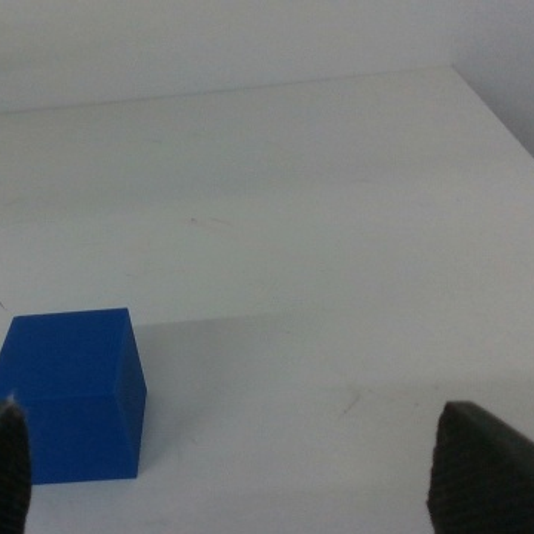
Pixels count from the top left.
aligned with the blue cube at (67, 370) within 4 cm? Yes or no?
no

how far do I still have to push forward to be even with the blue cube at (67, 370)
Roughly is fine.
13 cm

